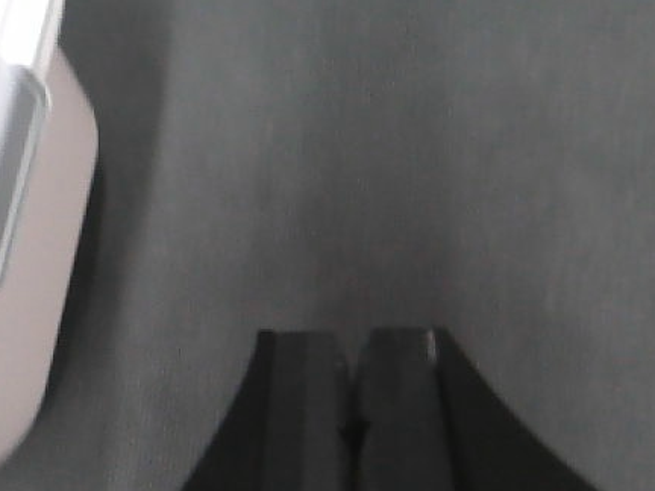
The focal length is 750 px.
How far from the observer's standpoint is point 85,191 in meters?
0.333

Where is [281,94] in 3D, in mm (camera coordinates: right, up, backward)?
(-23, 76, -375)

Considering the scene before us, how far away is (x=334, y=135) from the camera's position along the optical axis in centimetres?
36.8

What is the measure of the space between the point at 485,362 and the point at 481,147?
103mm

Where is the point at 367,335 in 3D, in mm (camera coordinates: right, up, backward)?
(18, -40, -339)

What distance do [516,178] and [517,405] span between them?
105 millimetres

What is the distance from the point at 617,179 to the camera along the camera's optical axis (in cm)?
35.5

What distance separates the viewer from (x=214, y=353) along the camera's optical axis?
1.122 ft

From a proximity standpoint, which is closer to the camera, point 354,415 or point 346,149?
point 354,415

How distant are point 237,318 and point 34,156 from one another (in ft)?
0.472

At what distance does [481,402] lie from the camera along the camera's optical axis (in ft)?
0.313

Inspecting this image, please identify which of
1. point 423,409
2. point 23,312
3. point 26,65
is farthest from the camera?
point 23,312

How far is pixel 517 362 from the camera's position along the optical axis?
33.3 cm

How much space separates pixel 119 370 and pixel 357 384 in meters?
0.258

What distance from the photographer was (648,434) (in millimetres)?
323

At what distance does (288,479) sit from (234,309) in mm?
265

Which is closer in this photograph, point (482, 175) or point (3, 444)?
point (3, 444)

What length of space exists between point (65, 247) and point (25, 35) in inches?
4.57

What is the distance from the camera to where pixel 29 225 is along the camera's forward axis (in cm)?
27.4

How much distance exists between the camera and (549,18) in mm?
383

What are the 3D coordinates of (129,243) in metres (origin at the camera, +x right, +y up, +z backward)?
(-0.093, 0.001, -0.356)

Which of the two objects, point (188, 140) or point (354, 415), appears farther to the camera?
point (188, 140)

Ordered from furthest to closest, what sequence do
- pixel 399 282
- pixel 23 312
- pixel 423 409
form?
pixel 399 282
pixel 23 312
pixel 423 409
